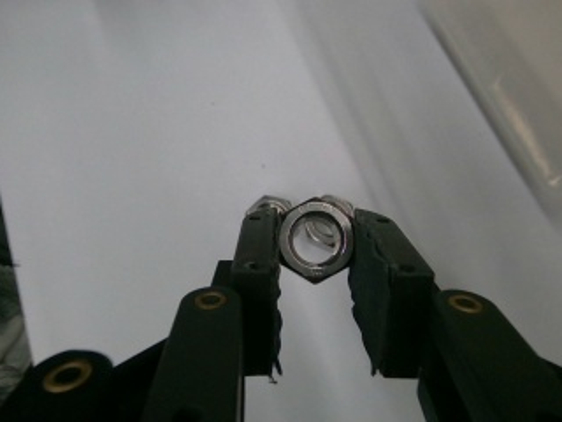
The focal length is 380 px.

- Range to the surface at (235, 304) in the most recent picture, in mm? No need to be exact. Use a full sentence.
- The image puts the surface at (235, 304) in the most recent picture at a depth of 69 millimeters.
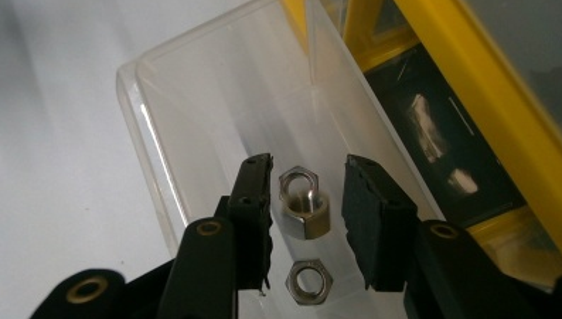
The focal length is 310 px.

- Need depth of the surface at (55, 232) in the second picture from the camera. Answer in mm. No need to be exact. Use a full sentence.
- The camera sees the surface at (55, 232) in the second picture at a depth of 205 millimeters.
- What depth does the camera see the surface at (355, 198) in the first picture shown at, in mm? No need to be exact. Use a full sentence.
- The camera is separated from the surface at (355, 198) in the first picture shown by 172 millimeters.
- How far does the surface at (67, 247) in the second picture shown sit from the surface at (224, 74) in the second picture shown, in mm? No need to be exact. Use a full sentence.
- A string stretched from the surface at (224, 74) in the second picture shown to the surface at (67, 247) in the second picture shown would measure 163 millimeters.
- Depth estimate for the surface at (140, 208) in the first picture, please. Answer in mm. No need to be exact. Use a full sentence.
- The surface at (140, 208) in the first picture lies at roughly 184 millimeters from the camera.
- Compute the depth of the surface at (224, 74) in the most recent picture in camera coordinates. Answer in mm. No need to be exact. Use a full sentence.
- The z-distance from the camera to the surface at (224, 74) in the most recent picture is 144 millimeters.
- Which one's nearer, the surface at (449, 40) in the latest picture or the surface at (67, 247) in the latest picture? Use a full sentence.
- Depth-wise, of the surface at (449, 40) in the latest picture and the surface at (67, 247) in the latest picture, the nearer is the surface at (449, 40) in the latest picture.
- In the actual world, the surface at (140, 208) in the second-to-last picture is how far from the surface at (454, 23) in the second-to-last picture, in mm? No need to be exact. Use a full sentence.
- The surface at (454, 23) in the second-to-last picture lies at a distance from the surface at (140, 208) in the second-to-last picture of about 180 millimeters.
